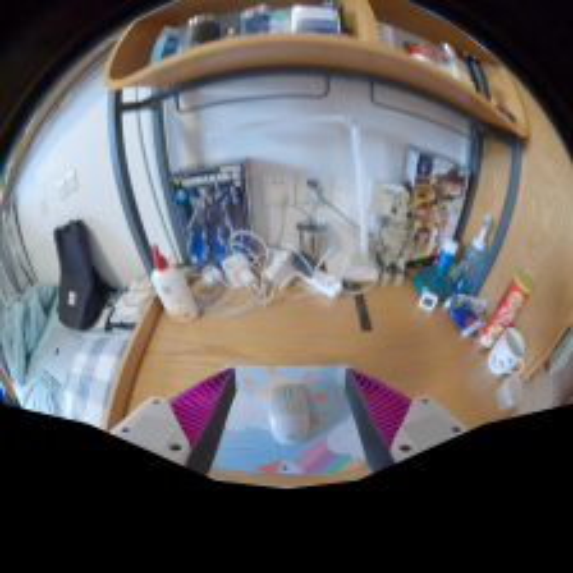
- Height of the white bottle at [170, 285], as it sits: 6 inches
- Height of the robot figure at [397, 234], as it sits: 9 inches
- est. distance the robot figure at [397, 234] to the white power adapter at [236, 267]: 16 inches
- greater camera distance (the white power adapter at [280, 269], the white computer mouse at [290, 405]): the white power adapter
